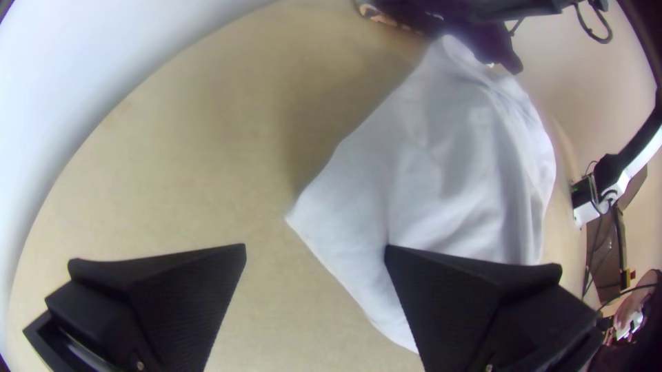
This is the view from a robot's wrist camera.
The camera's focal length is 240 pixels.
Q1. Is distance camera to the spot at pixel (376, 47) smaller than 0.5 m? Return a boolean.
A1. true

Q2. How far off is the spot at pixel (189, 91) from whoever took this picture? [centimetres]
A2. 20 cm

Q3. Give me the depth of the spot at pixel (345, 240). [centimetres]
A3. 11 cm

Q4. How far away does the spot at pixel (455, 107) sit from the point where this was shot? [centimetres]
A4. 16 cm

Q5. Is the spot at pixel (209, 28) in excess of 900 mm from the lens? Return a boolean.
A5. false

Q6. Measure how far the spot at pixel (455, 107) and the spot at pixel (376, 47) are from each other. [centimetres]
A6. 17 cm

